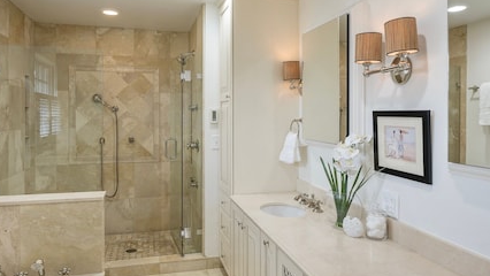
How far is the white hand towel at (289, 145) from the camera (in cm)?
259.8
